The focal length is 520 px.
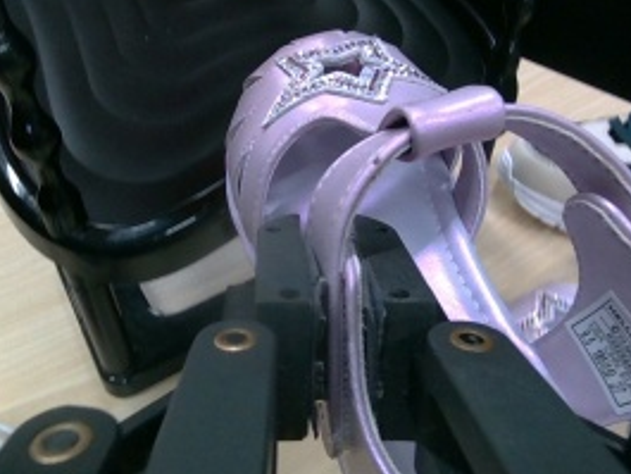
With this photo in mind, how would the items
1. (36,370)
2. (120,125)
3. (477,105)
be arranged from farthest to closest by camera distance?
(36,370), (120,125), (477,105)

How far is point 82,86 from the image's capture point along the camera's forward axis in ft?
0.76

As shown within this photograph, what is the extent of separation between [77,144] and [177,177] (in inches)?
1.83

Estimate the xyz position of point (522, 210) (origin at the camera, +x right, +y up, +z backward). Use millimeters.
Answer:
(146, 19, -380)

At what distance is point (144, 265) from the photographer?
19.6cm

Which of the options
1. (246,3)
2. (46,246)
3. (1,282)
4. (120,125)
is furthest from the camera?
(1,282)

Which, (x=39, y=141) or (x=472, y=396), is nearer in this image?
(x=472, y=396)

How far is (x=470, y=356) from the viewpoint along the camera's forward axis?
0.231ft

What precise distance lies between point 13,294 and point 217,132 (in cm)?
17.3

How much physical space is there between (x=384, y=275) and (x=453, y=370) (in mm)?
24

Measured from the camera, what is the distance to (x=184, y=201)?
20.0 cm

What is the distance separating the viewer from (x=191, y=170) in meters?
0.22

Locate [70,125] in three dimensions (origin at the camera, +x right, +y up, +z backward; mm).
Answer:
(-110, 50, -221)

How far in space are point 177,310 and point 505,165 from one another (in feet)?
0.80

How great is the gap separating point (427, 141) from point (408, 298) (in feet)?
0.10

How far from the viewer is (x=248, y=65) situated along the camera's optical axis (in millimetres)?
265

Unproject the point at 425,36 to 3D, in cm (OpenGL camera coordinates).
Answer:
(6.5, 12.0, -31.2)

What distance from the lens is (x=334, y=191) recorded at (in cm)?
9.6

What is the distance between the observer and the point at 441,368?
0.226ft

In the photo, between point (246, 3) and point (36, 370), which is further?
point (246, 3)

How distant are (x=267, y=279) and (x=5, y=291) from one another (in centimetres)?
28.4

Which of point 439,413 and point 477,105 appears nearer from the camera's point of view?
point 439,413

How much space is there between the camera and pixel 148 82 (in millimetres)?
243
